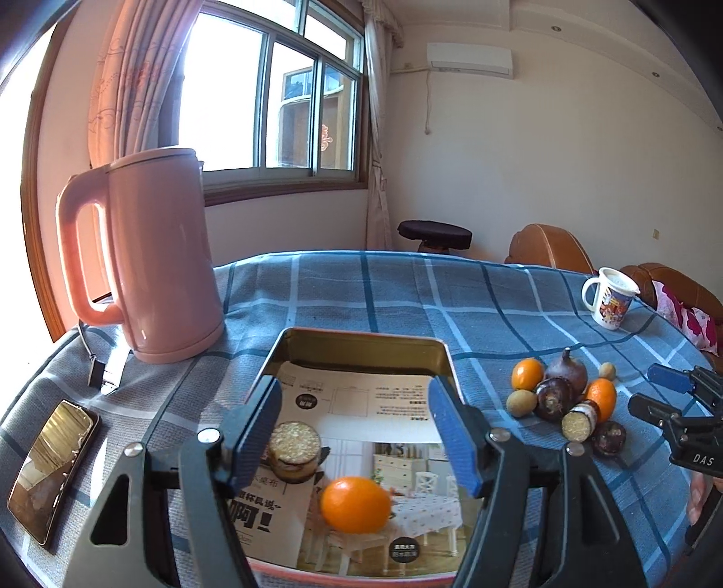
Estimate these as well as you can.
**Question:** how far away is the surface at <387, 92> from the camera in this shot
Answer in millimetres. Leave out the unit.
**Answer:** 2029

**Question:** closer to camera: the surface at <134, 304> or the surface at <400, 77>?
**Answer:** surface at <134, 304>

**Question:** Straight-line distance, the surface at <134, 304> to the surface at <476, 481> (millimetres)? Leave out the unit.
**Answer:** 316

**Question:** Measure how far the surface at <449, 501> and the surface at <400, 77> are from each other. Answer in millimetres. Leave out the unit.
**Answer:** 2946

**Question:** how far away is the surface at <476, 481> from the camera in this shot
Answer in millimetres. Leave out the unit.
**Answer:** 55

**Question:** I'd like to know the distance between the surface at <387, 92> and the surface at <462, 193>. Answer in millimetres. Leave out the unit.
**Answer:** 1231

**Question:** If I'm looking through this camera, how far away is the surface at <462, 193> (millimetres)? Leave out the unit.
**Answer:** 2189

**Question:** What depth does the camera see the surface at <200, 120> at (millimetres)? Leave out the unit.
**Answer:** 855

